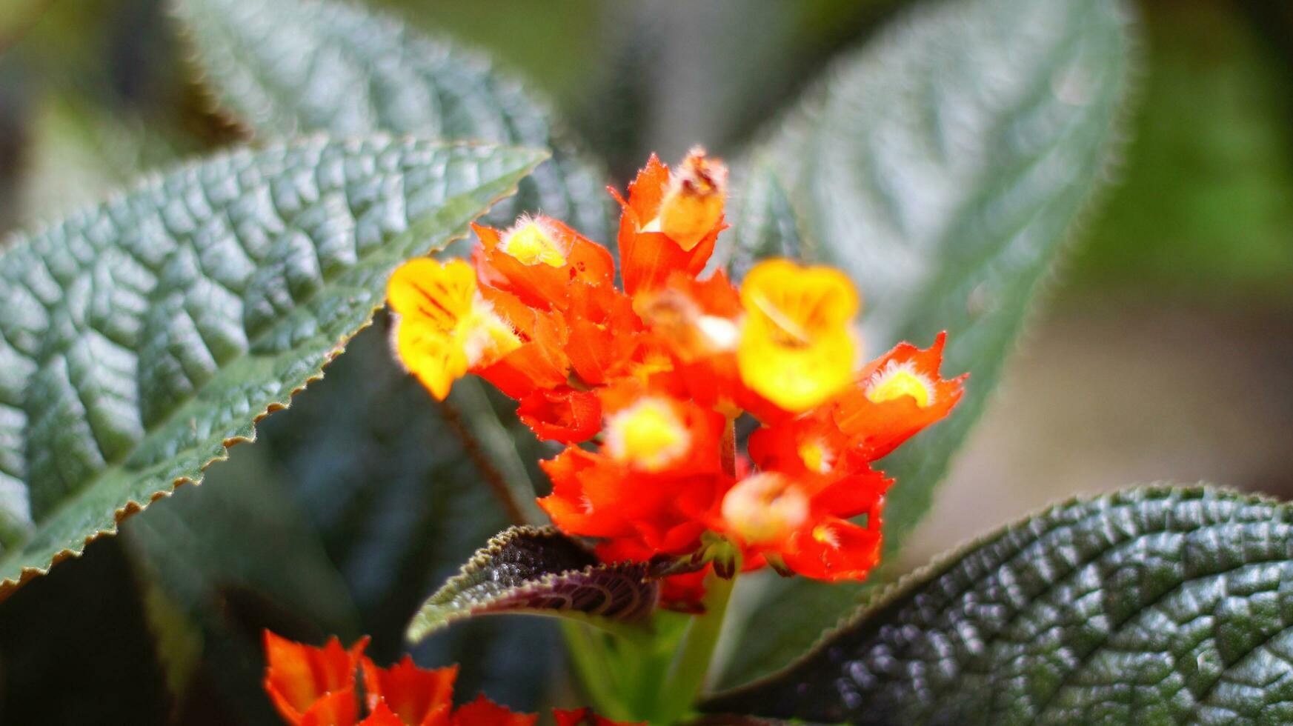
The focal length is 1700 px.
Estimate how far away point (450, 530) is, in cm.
27.7
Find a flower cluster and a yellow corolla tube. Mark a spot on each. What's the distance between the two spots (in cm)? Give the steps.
Flower cluster: pixel (679, 381), depth ≈ 18.9 cm
Yellow corolla tube: pixel (796, 333), depth ≈ 18.0 cm
Gap across the image ≈ 1.3 cm
Depth gap = 18.9 − 18.0 = 0.9 cm
Straight-line distance = √(gap across the image² + depth gap²) = √(1.3² + 0.9²) = 1.6 cm
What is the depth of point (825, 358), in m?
0.18
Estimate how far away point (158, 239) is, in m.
0.22
